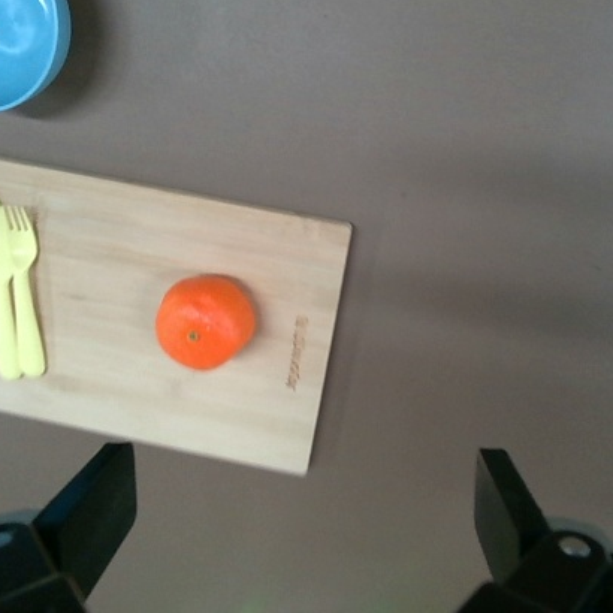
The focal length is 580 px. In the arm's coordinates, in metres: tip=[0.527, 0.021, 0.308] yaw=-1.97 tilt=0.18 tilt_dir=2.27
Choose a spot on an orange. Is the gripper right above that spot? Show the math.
Orange: at (205, 322)
Going straight down, the gripper lands at: (362, 238)
Error right in the picture: about -0.116 m
Error up in the picture: about -0.050 m
Picture right, in the arm's axes = (cos(yaw), sin(yaw)) = (cos(-1.97), sin(-1.97)) = (-0.389, -0.921)
Picture up, in the arm's axes = (-sin(yaw), cos(yaw)) = (0.921, -0.389)
Move = error right * picture right + error up * picture up = -0.116 * (-0.389, -0.921) + (-0.050) * (0.921, -0.389) = (-0.001, 0.126) m
Target = tip + move = (0.527, 0.021) + (-0.001, 0.126) = (0.526, 0.147) m
Distance to move = sqrt((-0.001)^2 + 0.126^2) = 0.126 m
Lined up (within 0.02 m)? 0.126 >= 0.02, so no
